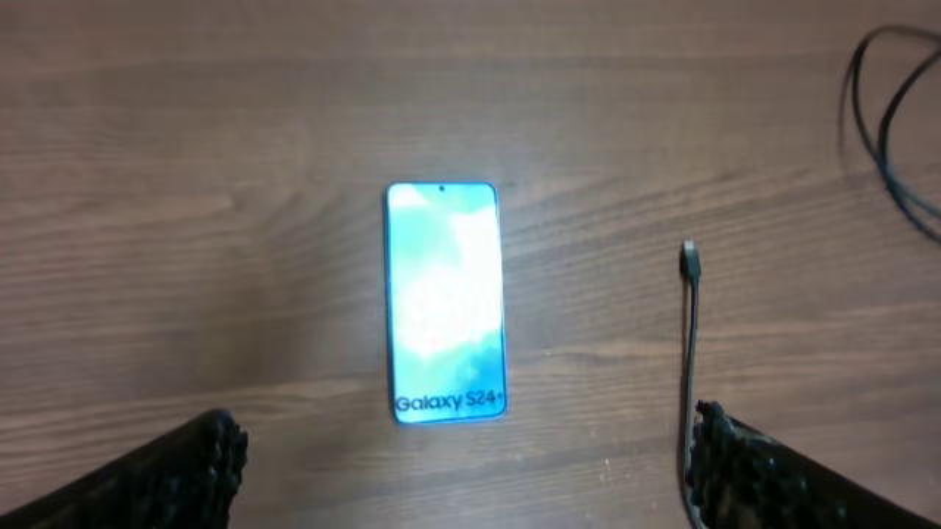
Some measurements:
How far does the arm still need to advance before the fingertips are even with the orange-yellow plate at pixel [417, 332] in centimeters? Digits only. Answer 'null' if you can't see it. null
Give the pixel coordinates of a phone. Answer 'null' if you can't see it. [446, 300]
